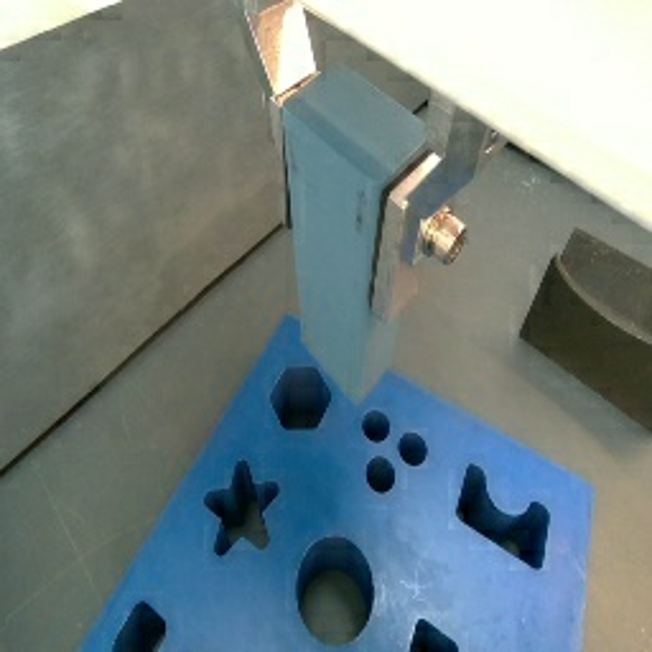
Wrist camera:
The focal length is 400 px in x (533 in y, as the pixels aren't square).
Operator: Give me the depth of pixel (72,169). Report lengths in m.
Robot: 0.334 m
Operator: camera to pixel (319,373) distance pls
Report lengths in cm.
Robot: 29.2 cm
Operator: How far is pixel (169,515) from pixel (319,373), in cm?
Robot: 12.1 cm
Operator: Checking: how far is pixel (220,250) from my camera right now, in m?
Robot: 0.408 m
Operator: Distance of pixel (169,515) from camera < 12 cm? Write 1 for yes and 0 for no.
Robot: 0
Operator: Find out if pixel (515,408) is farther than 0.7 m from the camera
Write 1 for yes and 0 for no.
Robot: 0
